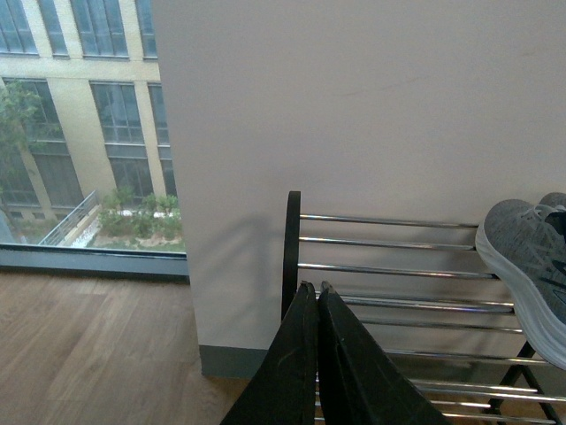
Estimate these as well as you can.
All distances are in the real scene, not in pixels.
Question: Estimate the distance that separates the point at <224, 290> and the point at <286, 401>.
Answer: The distance from the point at <224, 290> to the point at <286, 401> is 0.636 m.

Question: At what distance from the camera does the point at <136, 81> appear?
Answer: Seen from the camera, the point at <136, 81> lies at a depth of 0.831 m.

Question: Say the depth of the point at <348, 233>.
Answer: The distance between the lens and the point at <348, 233> is 0.569 m.

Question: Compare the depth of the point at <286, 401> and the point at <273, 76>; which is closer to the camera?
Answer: Between the point at <286, 401> and the point at <273, 76>, the lens is nearest to the point at <286, 401>.

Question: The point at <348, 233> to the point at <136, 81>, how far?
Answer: Straight-line distance, the point at <348, 233> to the point at <136, 81>: 0.628 m.

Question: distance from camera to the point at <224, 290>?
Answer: The depth of the point at <224, 290> is 0.675 m.

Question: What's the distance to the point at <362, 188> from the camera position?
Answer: The camera sees the point at <362, 188> at a depth of 0.530 m.

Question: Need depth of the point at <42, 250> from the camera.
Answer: From the viewpoint of this photo, the point at <42, 250> is 1.232 m away.

